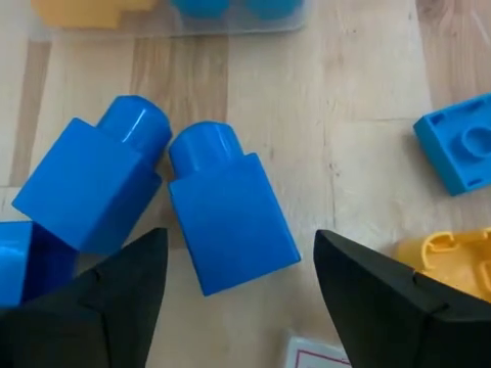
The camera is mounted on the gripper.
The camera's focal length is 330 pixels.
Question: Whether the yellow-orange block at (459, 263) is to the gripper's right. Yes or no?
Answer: yes

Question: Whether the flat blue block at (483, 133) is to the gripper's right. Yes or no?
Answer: yes

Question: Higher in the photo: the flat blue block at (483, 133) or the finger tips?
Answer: the flat blue block at (483, 133)

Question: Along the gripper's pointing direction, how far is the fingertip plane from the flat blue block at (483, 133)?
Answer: 1.1 in

